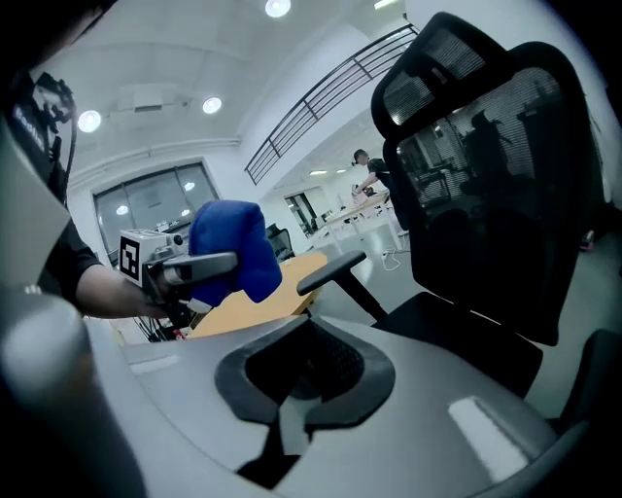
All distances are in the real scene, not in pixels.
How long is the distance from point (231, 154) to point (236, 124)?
1054 millimetres

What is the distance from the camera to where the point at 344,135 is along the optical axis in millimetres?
3162

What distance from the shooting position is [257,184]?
4.87m

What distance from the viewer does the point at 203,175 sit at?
3.99 meters

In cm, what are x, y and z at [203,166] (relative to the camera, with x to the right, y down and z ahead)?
(-368.6, -259.9, 400.2)

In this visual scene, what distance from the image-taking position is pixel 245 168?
4.69 m

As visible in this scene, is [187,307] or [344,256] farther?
[344,256]

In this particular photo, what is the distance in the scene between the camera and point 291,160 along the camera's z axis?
12.282ft

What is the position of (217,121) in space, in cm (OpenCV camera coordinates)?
(-297.8, -384.5, 333.4)

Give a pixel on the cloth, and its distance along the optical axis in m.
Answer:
(228,248), 0.170 m

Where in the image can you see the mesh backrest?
(486, 174)

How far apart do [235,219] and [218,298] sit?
0.11 metres

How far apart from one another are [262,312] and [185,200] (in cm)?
485.6

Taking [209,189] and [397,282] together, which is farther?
[209,189]

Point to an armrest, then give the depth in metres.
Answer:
[330,270], 0.439 metres

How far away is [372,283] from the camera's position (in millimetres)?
1582

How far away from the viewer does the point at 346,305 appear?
1580 mm

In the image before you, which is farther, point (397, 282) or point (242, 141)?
point (242, 141)

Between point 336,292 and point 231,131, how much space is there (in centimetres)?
598.5

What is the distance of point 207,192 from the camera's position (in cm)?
402.4
